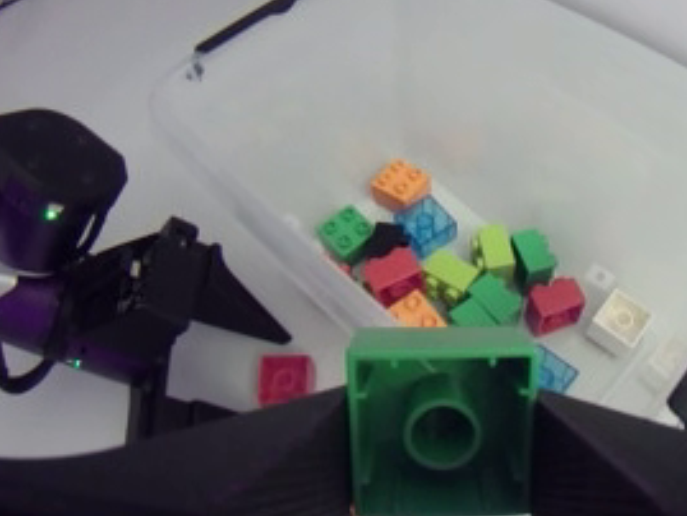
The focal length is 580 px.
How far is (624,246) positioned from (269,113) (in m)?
0.228

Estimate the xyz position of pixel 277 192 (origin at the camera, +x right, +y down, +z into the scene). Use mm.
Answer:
(-44, -42, 380)

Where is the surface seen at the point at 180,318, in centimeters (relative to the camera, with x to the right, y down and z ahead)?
(-8.7, 3.2, 30.0)

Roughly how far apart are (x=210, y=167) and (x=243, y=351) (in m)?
0.182

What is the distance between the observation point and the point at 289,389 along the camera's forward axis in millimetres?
354

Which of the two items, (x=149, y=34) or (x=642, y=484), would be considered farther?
(x=149, y=34)

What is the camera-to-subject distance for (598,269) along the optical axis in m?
0.350

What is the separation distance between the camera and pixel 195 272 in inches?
12.70

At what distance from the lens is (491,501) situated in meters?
0.093

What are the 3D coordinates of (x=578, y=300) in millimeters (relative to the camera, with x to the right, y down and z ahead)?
(144, 27, 338)

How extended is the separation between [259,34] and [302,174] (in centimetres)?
11.1

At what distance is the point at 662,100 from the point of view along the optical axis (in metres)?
0.243

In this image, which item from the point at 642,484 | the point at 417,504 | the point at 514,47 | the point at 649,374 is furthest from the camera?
the point at 649,374

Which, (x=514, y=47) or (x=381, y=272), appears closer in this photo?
(x=514, y=47)

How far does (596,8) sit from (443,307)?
0.391 metres

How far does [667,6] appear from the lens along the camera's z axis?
0.460m

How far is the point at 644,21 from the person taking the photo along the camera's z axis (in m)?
0.493

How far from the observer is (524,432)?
0.090 metres

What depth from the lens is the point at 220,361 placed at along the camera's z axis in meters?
0.396

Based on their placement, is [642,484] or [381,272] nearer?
[642,484]

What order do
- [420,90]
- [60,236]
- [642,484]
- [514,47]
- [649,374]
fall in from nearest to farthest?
1. [642,484]
2. [60,236]
3. [514,47]
4. [649,374]
5. [420,90]

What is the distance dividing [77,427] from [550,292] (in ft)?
1.133

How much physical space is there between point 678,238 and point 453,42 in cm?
17.9
